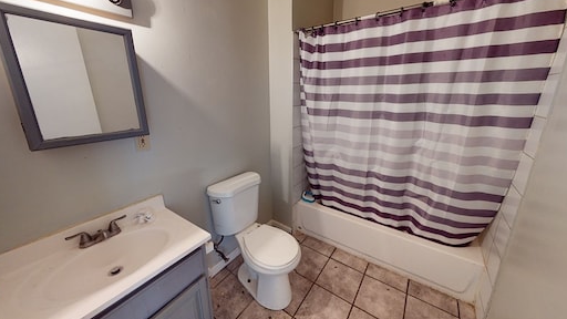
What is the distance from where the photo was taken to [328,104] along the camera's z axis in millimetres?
1654

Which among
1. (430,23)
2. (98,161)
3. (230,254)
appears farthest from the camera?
(230,254)

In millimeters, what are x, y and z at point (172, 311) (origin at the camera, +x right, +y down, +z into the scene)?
(-454, 620, 952)

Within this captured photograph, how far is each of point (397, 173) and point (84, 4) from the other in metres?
1.87

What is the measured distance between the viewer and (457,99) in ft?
3.90

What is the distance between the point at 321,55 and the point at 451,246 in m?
1.61

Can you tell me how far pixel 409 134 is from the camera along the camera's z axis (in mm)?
1413

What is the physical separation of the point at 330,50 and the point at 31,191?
68.4 inches

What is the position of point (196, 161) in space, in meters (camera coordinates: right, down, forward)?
(-0.54, 0.00, 1.38)

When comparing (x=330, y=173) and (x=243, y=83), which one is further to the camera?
(x=330, y=173)

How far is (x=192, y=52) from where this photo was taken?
1203mm

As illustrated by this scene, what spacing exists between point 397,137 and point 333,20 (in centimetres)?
140

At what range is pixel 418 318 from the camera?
1379 millimetres

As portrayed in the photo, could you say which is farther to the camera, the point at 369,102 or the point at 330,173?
the point at 330,173

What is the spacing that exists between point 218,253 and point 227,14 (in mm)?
1666

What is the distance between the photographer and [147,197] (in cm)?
118

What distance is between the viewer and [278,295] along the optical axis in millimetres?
1423

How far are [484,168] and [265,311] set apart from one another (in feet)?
5.13

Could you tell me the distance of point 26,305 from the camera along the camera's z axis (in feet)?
2.39

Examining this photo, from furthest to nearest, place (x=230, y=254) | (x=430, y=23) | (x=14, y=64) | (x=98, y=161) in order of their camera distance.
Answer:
1. (x=230, y=254)
2. (x=430, y=23)
3. (x=98, y=161)
4. (x=14, y=64)

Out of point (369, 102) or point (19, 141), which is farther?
point (369, 102)

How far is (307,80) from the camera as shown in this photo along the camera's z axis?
1.68m

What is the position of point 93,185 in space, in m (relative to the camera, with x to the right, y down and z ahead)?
(-0.83, 0.11, 0.99)
